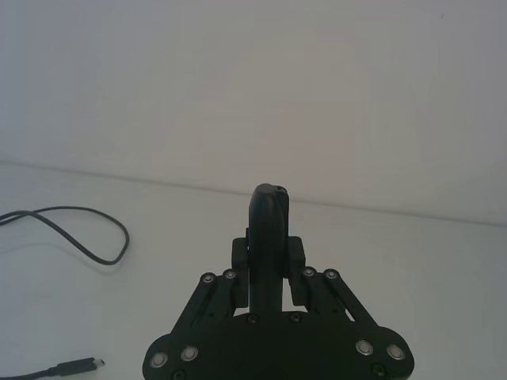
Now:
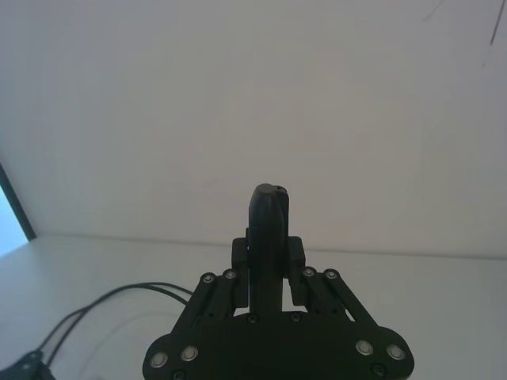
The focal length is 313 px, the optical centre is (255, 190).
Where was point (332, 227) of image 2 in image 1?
[276, 171]
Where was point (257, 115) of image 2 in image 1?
[214, 35]
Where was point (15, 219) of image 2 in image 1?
out of view
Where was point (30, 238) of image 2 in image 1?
out of view
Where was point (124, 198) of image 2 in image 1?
[53, 116]
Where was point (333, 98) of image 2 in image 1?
[296, 27]
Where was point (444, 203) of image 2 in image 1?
[386, 155]
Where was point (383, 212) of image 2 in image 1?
[329, 160]
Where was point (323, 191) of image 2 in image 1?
[272, 131]
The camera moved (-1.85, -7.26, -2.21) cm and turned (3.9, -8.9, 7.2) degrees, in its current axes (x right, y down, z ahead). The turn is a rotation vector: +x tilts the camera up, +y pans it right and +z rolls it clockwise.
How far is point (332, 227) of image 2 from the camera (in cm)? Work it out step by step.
Match in image 1: (276, 171)
Lens distortion: small
Corrected for the turn = (276, 171) rotated by (-3.9, 8.9, -7.2) degrees = (324, 186)
Parallax in y = 186 - 227 = -41 px
Pixels from centre = 186 - 190 = -4 px
Depth = (focal length * move down - pixels from centre * move ahead) / parallax = (313 * (-7.26) - (-4) * (-2.21)) / (-41) = (-2272.38 - 8.84) / (-41) = -2281.22 / (-41) = 55.6 cm
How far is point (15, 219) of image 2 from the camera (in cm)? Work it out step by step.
Match in image 1: out of view, so can't triangulate
Depth by eye ~ 73.9 cm
